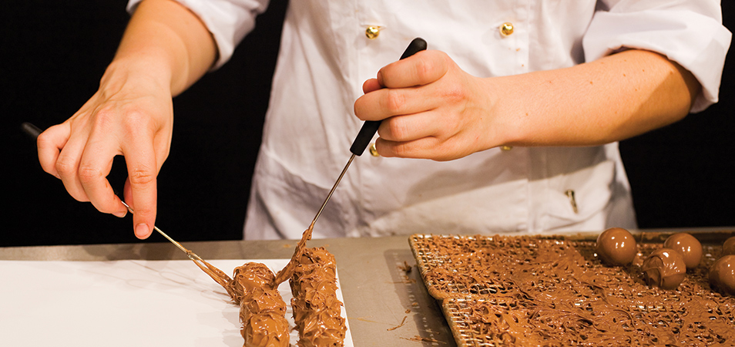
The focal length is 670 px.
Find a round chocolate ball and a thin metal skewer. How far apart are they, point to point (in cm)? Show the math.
Round chocolate ball: at (664, 268), depth ≈ 46.4 cm
Thin metal skewer: at (368, 130), depth ≈ 46.1 cm
Offset across the image ≈ 22.4 cm
Depth offset = 46.4 - 46.1 = 0.3 cm
Distance = sqrt(offset across the image^2 + depth offset^2) = sqrt(22.4^2 + 0.3^2) = 22.4 cm
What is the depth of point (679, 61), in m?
0.520
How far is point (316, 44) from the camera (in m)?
0.615
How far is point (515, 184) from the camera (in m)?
0.591
